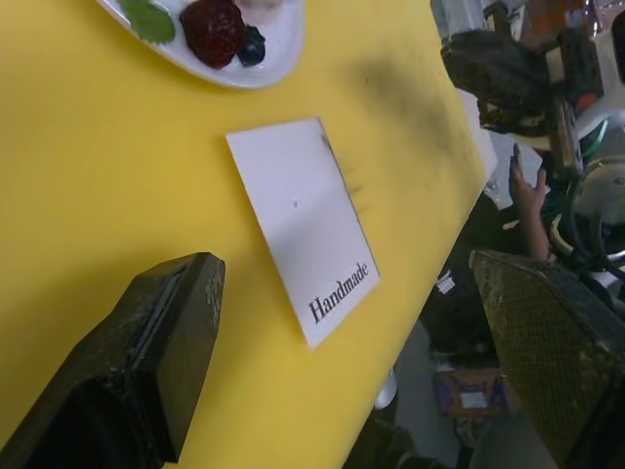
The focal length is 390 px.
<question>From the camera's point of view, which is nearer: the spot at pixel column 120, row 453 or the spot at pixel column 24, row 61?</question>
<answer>spot at pixel column 120, row 453</answer>
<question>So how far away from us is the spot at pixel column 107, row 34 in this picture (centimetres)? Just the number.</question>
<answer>11.3</answer>
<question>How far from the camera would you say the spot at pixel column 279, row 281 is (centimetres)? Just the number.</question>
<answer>14.6</answer>
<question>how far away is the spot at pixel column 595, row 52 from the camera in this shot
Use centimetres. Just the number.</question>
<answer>20.8</answer>
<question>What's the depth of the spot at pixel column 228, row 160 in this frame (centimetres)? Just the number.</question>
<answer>14.0</answer>
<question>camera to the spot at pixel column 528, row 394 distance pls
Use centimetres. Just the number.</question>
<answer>7.7</answer>
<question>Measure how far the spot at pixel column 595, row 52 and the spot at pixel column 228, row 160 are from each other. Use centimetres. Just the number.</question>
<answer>21.0</answer>
